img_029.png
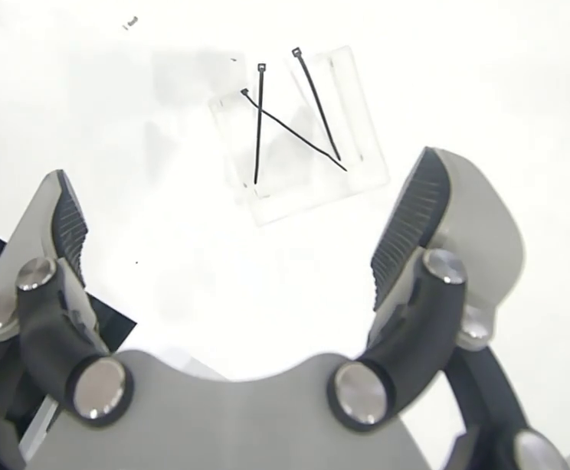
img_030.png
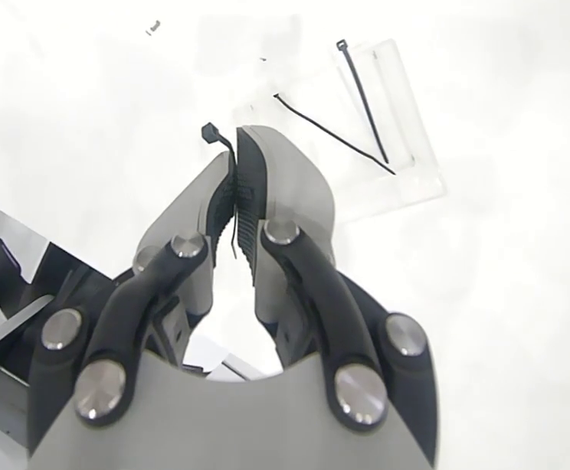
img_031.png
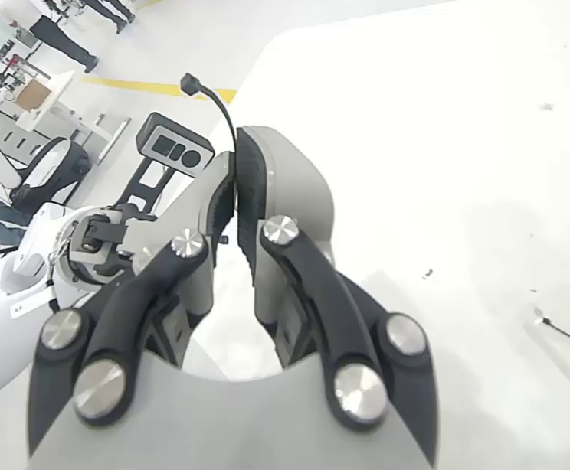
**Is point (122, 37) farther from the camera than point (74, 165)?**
Yes

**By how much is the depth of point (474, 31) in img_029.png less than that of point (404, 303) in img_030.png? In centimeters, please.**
6.8

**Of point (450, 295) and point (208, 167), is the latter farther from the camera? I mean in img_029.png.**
Yes

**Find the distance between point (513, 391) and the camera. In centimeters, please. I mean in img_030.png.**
33.2

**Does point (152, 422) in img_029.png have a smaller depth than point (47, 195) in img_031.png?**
Yes

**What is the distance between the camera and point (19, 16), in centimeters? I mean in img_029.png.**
18.7

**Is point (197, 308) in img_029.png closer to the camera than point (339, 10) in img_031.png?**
Yes

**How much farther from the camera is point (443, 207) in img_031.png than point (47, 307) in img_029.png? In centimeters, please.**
31.4

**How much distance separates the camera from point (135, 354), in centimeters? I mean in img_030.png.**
6.5

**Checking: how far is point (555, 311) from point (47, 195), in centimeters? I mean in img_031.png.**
301.8

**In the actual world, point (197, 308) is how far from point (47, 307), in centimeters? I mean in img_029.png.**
23.7

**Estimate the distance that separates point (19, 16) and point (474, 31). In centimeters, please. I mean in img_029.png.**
32.1

